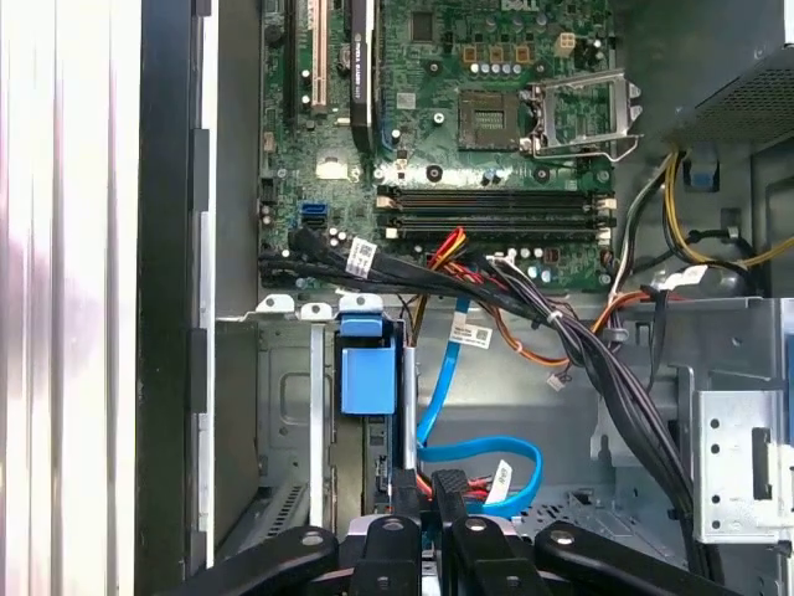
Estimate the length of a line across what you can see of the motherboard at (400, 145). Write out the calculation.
Actual span ~ 22.1 cm
Endpoints: (262, 145), (586, 145)
Span in pixels = 586 - 262 = 324 px
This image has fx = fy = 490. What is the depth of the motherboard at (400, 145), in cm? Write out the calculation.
Distance = focal length * actual span / span in pixels = 490 * 22.1 / 324 = 33.4 cm
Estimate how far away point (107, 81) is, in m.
0.36
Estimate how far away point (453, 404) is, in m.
0.35
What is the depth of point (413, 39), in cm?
34.5
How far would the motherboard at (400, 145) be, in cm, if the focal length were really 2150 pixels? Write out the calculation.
Distance = focal length * actual span / span in pixels = 2150 * 22.1 / 324 = 146.7 cm
